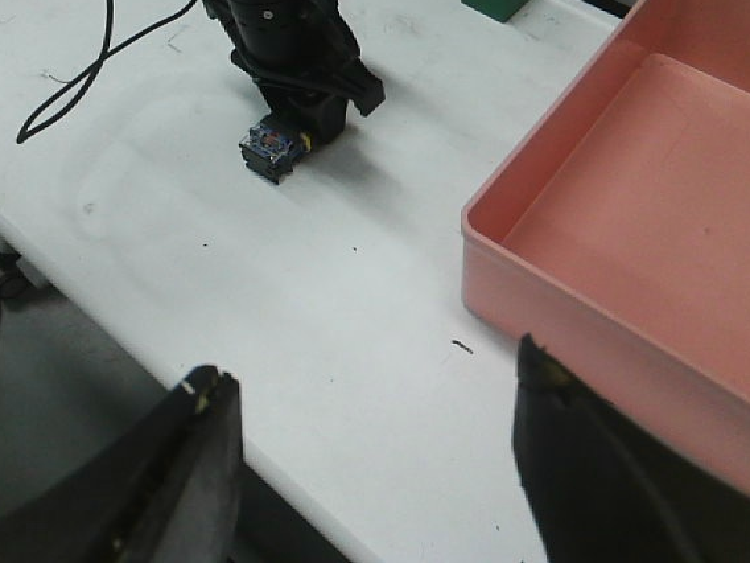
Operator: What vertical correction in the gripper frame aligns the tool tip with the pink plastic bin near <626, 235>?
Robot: down: 92mm
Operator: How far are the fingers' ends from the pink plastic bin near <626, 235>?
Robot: 386mm
